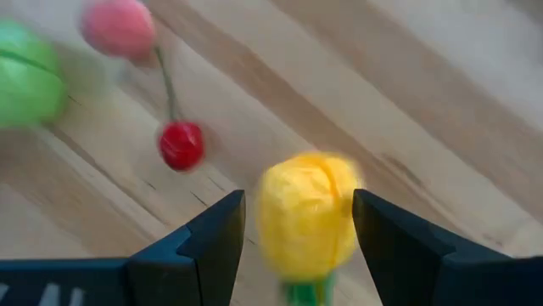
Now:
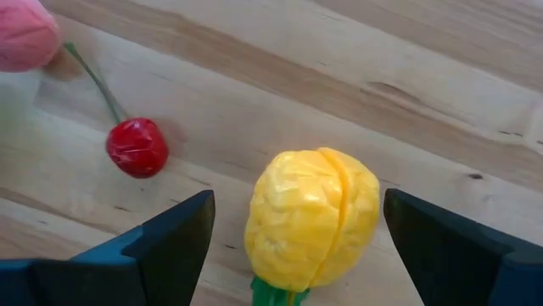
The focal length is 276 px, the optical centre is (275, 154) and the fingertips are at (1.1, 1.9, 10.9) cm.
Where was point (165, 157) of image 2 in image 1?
[198, 158]
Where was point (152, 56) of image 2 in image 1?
[215, 73]
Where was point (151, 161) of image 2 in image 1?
[188, 160]
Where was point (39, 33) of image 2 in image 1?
[140, 34]
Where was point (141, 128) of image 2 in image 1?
[189, 133]
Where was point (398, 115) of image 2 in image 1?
[400, 190]
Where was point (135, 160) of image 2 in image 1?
[177, 156]
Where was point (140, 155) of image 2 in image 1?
[182, 153]
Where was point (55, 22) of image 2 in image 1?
[154, 28]
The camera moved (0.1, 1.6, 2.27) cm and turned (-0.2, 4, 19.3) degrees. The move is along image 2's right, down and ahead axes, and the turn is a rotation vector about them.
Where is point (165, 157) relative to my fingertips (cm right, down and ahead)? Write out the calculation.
Match in image 1: (198, 158)
Lens distortion: small
Corrected for the turn = (198, 158) rotated by (0.2, -4, -19.3) degrees = (183, 186)
Disparity in y = 186 - 157 = 29 px
Pixels from centre = 186 - 154 = 32 px
Depth = (focal length * move down - pixels from centre * move ahead) / disparity = (276 * 1.6 - 32 * 2.27) / 29 = (441.6 - 72.64) / 29 = 368.96 / 29 = 12.7 cm
Right of the camera = (x - centre x) * depth / focal length = (165 - 275) * 12.7 / 276 = -5.1 cm
Down from the camera = (y - centre y) * depth / focal length = (157 - 154) * 12.7 / 276 = 0.1 cm
From the fingertips = (right, down, depth) - fingertips = (-5.1, 0.1, 12.7) - (1.1, 1.9, 10.9) = (-6.2, -1.8, 1.8) cm
Between the fingers? no
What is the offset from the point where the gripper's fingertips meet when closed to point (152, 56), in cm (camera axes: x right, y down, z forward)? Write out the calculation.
Match in image 1: (215, 73)
Lens distortion: small
Corrected for the turn = (215, 73) rotated by (0.2, -4, -19.3) degrees = (170, 98)
Disparity in y = 98 - 56 = 42 px
Pixels from centre = 98 - 154 = -56 px
Depth = (focal length * move down - pixels from centre * move ahead) / disparity = (276 * 1.6 - (-56) * 2.27) / 42 = (441.6 - (-127.12)) / 42 = 568.72 / 42 = 13.5 cm
Right of the camera = (x - centre x) * depth / focal length = (152 - 275) * 13.5 / 276 = -6.0 cm
Down from the camera = (y - centre y) * depth / focal length = (56 - 154) * 13.5 / 276 = -4.8 cm
From the fingertips = (right, down, depth) - fingertips = (-6.0, -4.8, 13.5) - (1.1, 1.9, 10.9) = (-7.1, -6.7, 2.6) cm
Between the fingers? no
